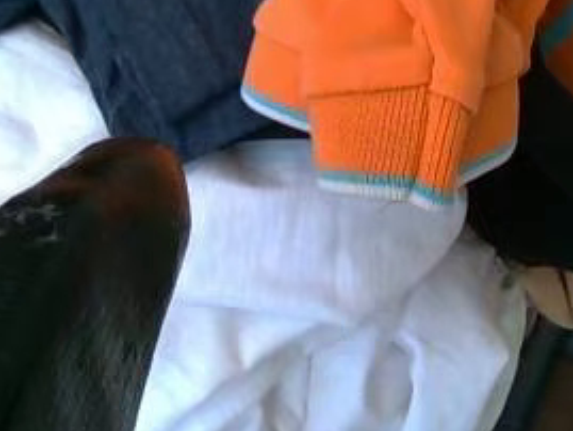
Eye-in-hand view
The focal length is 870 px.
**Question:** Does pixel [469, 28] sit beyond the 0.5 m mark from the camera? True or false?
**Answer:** False

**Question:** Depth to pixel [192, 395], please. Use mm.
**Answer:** 271 mm

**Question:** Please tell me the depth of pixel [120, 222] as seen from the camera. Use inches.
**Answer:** 3.3 in

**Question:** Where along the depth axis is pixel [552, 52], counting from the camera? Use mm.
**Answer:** 305 mm

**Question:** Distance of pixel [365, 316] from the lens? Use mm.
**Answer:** 276 mm

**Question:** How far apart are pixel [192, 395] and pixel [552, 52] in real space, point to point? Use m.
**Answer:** 0.171 m

